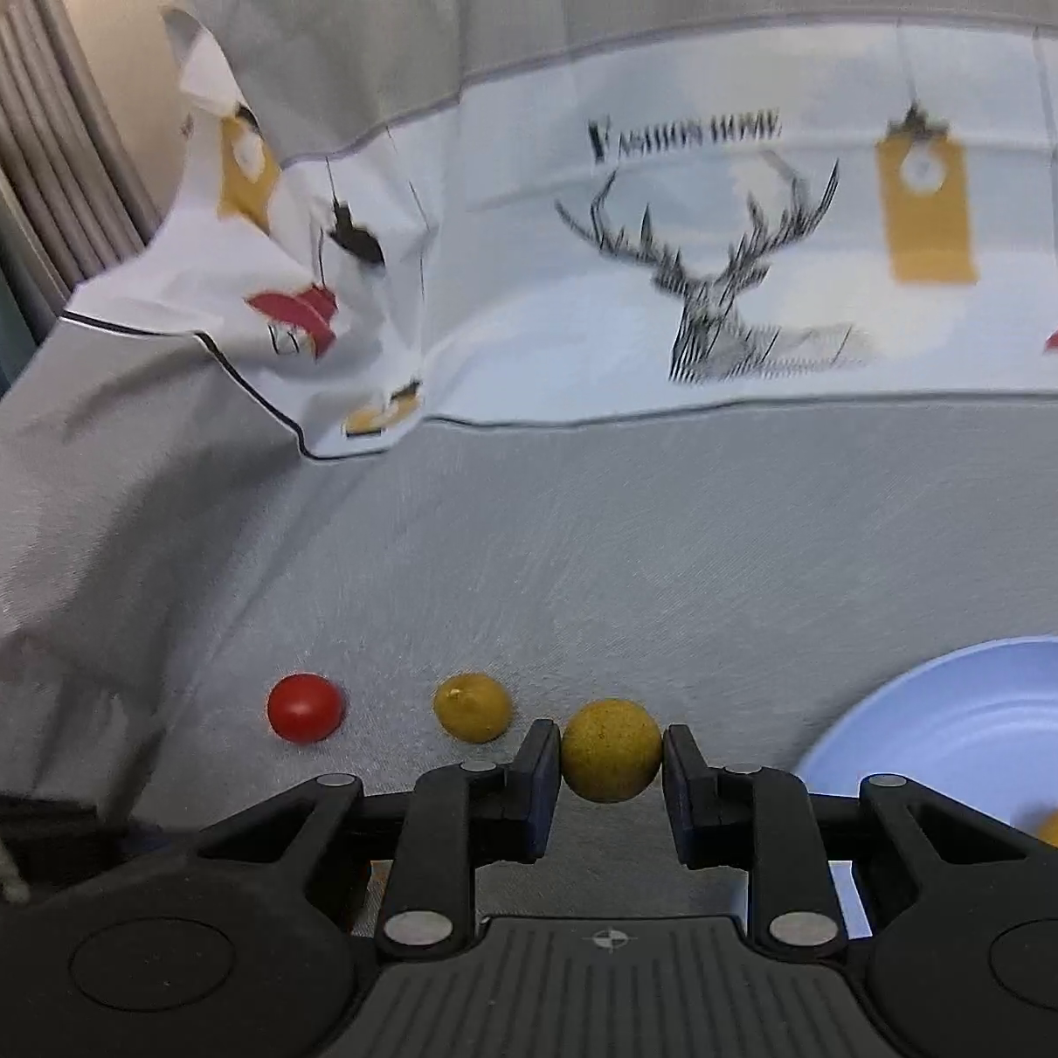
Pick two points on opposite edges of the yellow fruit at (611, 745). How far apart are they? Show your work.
True span ≈ 2.2 cm
Endpoints: (611, 699), (611, 802)
Span in the image = 802 − 699 = 103 px
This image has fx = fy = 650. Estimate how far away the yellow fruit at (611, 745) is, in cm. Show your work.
Depth = focal length × true span ÷ span in the image = 650 × 2.2 ÷ 103 = 13.9 cm
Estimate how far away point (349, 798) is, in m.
0.08
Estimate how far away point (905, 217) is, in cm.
35.3
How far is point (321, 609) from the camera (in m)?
0.31
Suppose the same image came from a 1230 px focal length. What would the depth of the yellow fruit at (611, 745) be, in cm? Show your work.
Depth = focal length × true span ÷ span in the image = 1230 × 2.2 ÷ 103 = 26.3 cm
